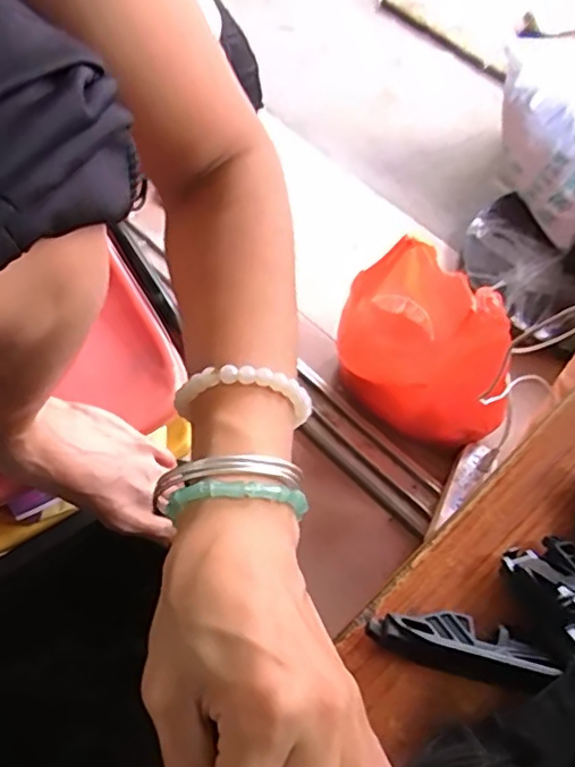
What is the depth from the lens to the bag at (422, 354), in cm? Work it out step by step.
Opposite edges: (422, 240), (424, 440)
Real size parallel to the image plane ≈ 26.9 cm
Size in pixels = √((424 - 422)² + (440 - 240)²) = 200 px
Focal length ≈ 660 px
Depth = focal length · real size / size in pixels = 660 · 26.9 / 200 = 88.8 cm
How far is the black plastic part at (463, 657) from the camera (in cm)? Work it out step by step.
Opposite edges: (368, 620), (560, 675)
Real size parallel to the image plane ≈ 7.6 cm
Size in pixels = √((560 - 368)² + (675 - 620)²) = 200 px
Depth = focal length · real size / size in pixels = 660 · 7.6 / 200 = 25.1 cm
